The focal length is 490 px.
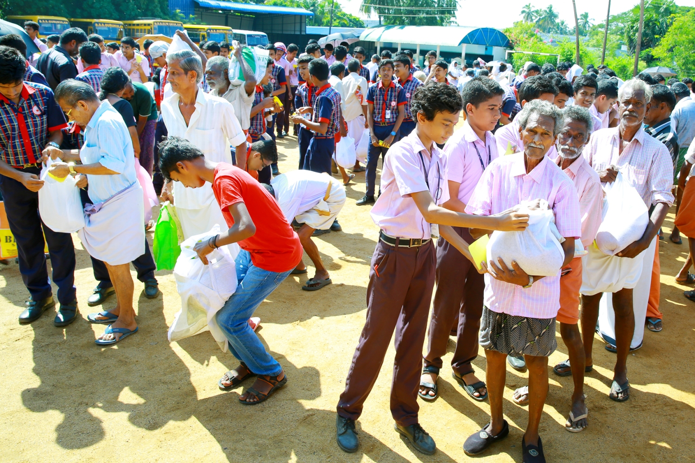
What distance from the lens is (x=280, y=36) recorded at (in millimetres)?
43500

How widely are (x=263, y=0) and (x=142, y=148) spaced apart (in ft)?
192

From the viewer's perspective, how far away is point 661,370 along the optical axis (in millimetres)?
3719

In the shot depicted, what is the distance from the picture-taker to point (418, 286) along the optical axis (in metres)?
2.66

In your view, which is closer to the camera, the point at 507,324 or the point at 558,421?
the point at 507,324

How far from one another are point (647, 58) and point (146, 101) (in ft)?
108

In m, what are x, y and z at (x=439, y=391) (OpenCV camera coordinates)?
(0.64, 1.10, 3.39)

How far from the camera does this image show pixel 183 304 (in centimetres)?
310

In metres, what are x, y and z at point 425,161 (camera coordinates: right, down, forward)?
(0.41, -0.37, 2.61)

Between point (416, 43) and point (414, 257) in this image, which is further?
point (416, 43)

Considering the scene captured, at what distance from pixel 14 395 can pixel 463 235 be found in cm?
314

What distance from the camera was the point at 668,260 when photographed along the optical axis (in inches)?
235

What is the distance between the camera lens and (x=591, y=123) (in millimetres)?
2918

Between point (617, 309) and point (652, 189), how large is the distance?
33.9 inches

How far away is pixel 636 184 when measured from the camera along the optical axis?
342cm

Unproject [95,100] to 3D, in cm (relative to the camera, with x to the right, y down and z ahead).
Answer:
(-188, -98, 367)

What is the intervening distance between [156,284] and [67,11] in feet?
127

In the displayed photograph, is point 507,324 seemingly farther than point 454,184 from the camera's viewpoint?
No

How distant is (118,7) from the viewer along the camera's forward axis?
37000 millimetres

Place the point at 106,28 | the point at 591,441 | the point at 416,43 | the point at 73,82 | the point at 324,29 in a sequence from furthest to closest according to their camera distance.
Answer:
1. the point at 324,29
2. the point at 416,43
3. the point at 106,28
4. the point at 73,82
5. the point at 591,441

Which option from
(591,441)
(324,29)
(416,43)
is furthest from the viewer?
(324,29)

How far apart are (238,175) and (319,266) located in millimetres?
2257

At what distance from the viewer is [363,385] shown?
9.13ft
